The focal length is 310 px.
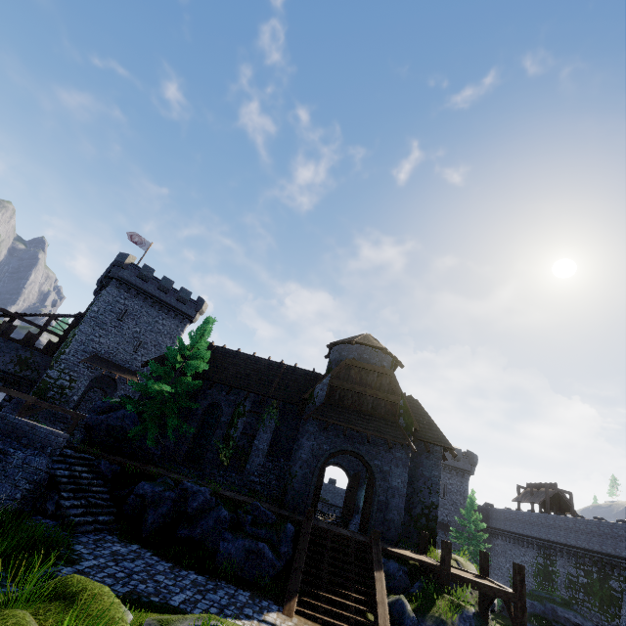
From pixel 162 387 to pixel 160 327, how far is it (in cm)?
2311

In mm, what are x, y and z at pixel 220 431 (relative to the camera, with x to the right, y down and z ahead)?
(-6197, 7968, 20984)

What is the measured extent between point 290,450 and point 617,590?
32083 millimetres

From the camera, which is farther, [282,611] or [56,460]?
[56,460]

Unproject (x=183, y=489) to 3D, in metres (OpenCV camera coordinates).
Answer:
(-5.44, 7.42, 13.15)

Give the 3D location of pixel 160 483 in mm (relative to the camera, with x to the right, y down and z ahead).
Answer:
(-6587, 7392, 13555)

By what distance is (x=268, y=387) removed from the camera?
73.3 ft

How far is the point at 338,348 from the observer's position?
2525 centimetres

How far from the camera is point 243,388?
21.8m

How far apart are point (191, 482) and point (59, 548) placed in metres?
4.91

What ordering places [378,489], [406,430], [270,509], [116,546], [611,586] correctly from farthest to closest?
[611,586] → [406,430] → [378,489] → [270,509] → [116,546]

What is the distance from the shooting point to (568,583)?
104ft

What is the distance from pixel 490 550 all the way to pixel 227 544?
171ft

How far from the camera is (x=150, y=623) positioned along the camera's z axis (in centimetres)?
659

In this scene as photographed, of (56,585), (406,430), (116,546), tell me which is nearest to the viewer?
(56,585)

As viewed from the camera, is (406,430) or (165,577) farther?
(406,430)

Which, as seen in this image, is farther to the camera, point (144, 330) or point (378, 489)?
point (144, 330)

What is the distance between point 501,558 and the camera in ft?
141

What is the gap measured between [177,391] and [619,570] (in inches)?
1567

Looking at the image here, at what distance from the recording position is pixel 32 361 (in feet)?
102

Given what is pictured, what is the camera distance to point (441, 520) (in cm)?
4569

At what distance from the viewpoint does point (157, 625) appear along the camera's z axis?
21.3 ft

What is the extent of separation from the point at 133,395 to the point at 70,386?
580 centimetres
